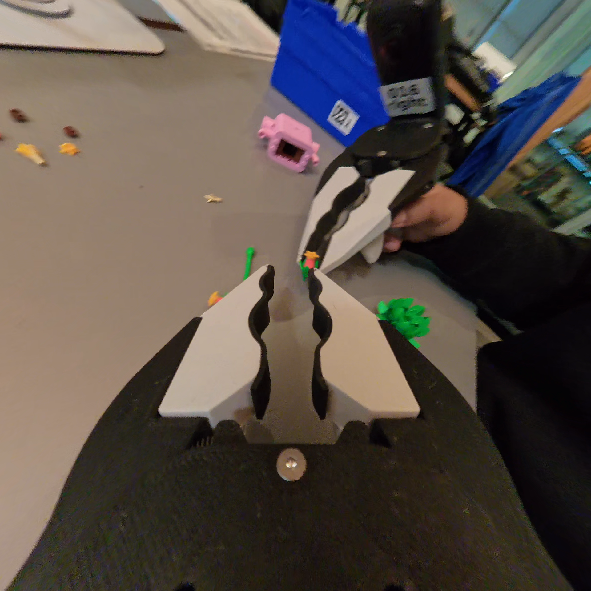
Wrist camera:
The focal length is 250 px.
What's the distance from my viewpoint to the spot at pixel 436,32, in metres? 0.15
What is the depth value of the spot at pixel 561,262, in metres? 0.28
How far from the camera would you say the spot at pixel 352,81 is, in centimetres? 36
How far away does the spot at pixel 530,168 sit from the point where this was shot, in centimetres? 462
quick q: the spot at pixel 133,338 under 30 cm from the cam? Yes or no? yes
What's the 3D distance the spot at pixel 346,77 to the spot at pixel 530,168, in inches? 252
